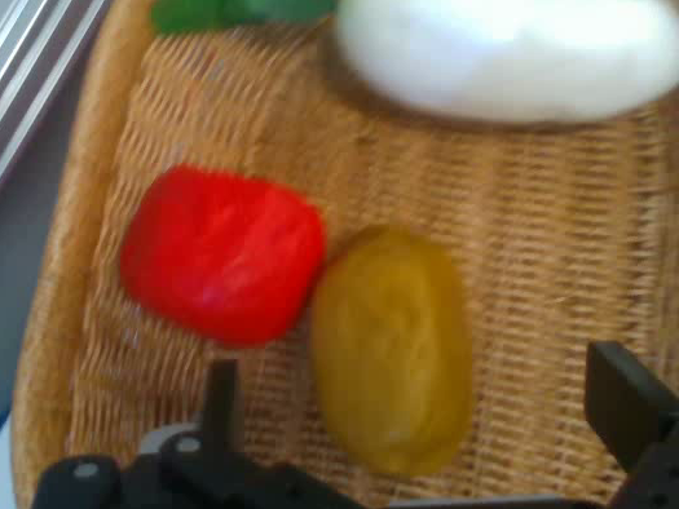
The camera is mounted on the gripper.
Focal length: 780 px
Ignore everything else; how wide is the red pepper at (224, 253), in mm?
Around 71 mm
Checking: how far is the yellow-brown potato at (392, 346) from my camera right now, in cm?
Around 26 cm
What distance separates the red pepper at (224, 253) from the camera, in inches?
Around 11 in
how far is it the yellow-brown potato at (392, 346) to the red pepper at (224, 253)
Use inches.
Around 3 in
